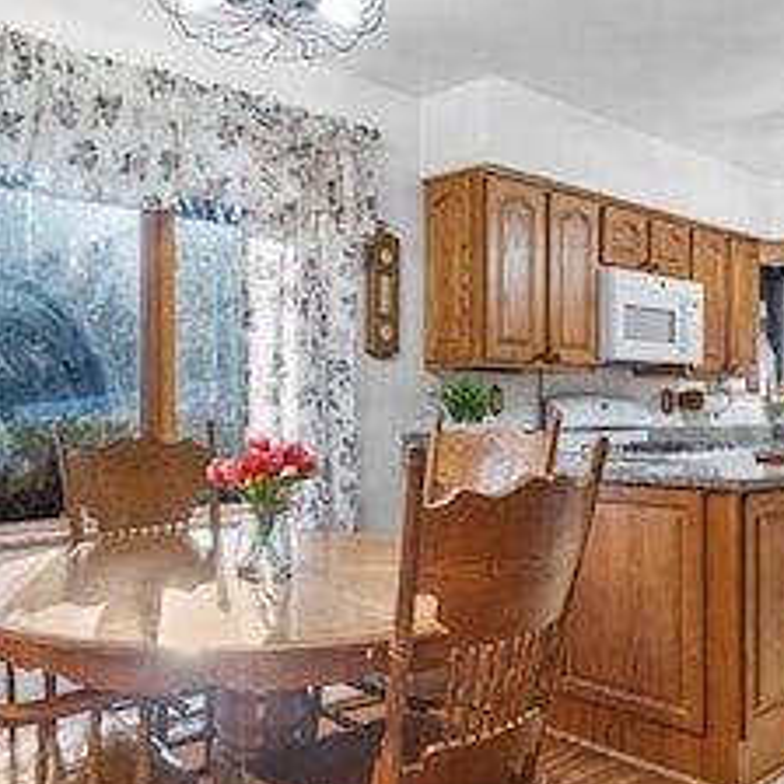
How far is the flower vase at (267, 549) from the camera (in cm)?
204.3
